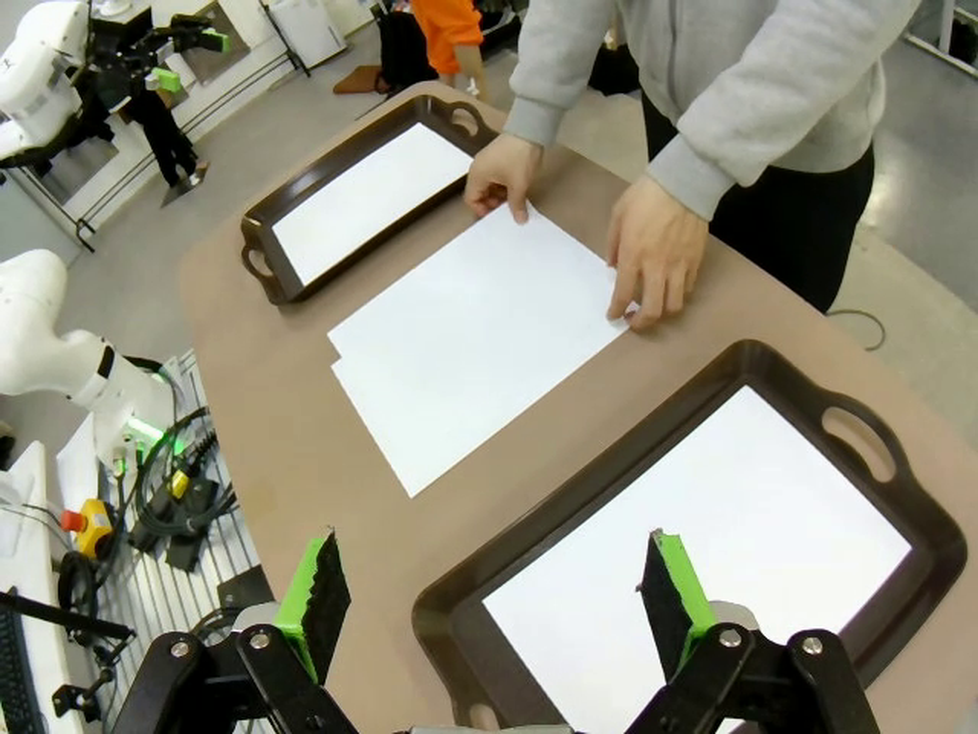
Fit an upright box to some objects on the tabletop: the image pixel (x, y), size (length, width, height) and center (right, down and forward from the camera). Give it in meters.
- brown serving tray: [474, 659]; [0.428, 0.291, 0.025]; [0.170, 0.170, 0.374] m

